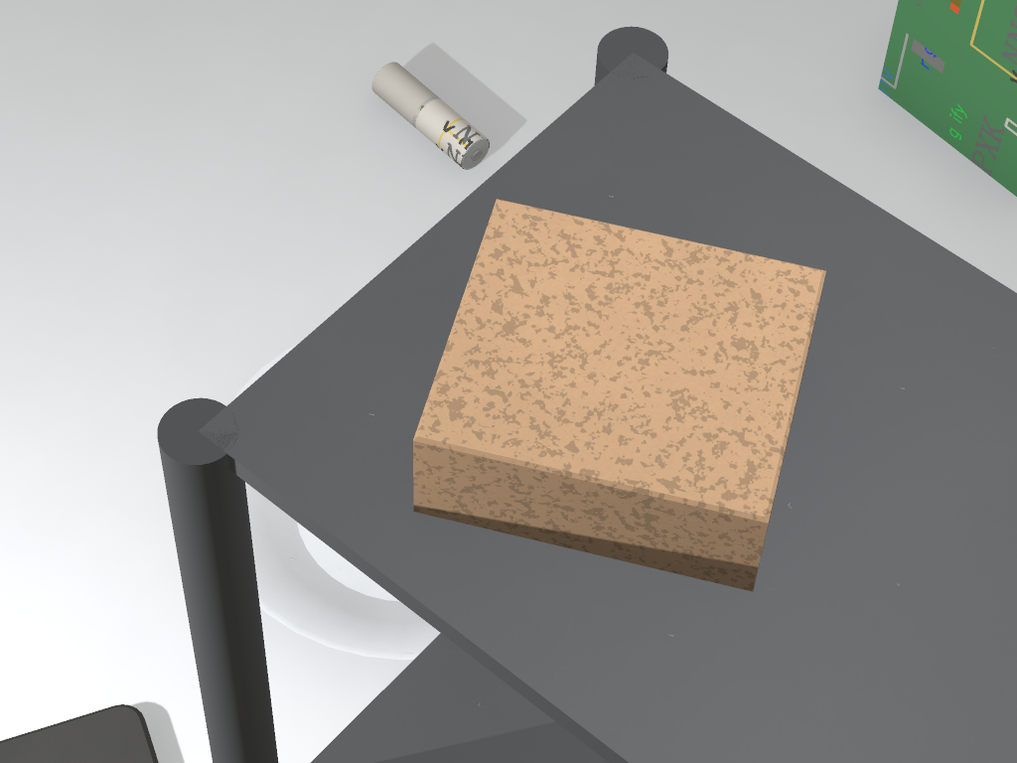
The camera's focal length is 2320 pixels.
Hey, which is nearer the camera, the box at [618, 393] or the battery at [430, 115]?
box

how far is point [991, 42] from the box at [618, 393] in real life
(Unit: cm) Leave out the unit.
61.5

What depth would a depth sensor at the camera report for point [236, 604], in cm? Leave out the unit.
56.1

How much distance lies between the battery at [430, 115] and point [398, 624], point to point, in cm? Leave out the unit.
27.2

